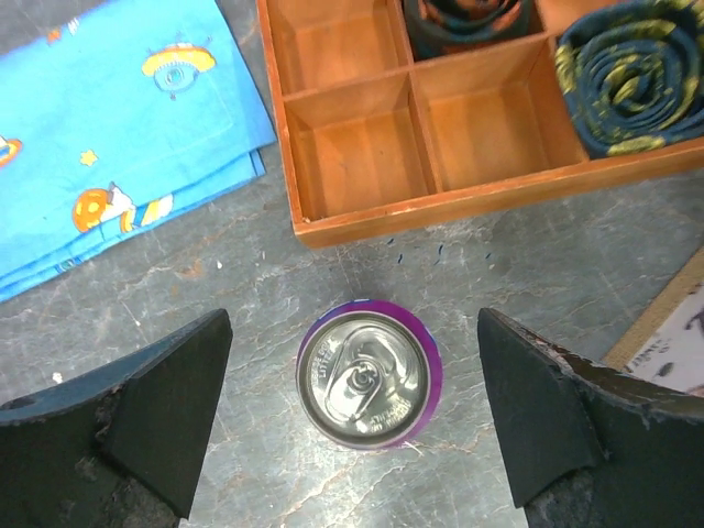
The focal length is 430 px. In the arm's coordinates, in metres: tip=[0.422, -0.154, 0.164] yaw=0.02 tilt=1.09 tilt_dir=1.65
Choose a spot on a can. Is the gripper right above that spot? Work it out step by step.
Can: at (367, 363)
Going straight down, the gripper lands at: (360, 324)
Offset right in the image ≈ 0.003 m
Offset up in the image ≈ -0.016 m
Image right, in the arm's axes = (cos(yaw), sin(yaw)) = (cos(0.02), sin(0.02)) = (1.000, 0.020)
Image up, in the arm's axes = (-sin(yaw), cos(yaw)) = (-0.020, 1.000)
Move = offset right × image right + offset up × image up = 0.003 × (1.000, 0.020) + (-0.016) × (-0.020, 1.000) = (0.003, -0.016) m
Target = tip + move = (0.422, -0.154) + (0.003, -0.016) = (0.425, -0.170) m
Length of the move = √(0.003² + (-0.016)²) = 0.016 m
Lined up (within 0.02 m)? 0.016 < 0.02, so yes
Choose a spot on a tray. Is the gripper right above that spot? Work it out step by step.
Tray: at (397, 143)
Going straight down, the gripper lands at: (360, 324)
Offset right in the image ≈ 0.016 m
Offset up in the image ≈ 0.133 m
Image right, in the arm's axes = (cos(yaw), sin(yaw)) = (cos(0.02), sin(0.02)) = (1.000, 0.020)
Image up, in the arm's axes = (-sin(yaw), cos(yaw)) = (-0.020, 1.000)
Move = offset right × image right + offset up × image up = 0.016 × (1.000, 0.020) + 0.133 × (-0.020, 1.000) = (0.013, 0.133) m
Target = tip + move = (0.422, -0.154) + (0.013, 0.133) = (0.435, -0.021) m
Length of the move = √(0.013² + 0.133²) = 0.134 m
Lined up (within 0.02 m)? 0.134 ≥ 0.02, so no
